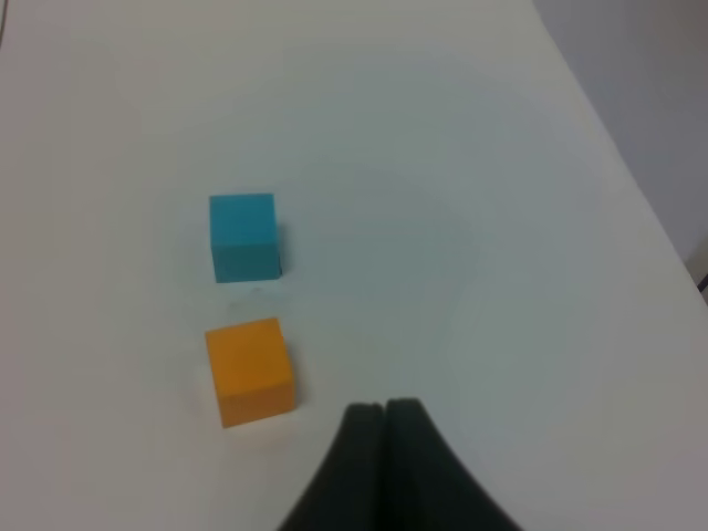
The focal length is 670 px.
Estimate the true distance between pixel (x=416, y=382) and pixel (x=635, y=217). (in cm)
The distance is about 22.8 centimetres.
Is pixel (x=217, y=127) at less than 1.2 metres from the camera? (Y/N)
Y
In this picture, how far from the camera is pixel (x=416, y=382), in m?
0.406 metres.
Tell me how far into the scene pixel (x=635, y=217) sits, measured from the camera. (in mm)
Maybe 509 millimetres.
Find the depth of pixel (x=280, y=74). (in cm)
57.7 centimetres or so.
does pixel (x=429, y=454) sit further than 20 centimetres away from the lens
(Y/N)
N
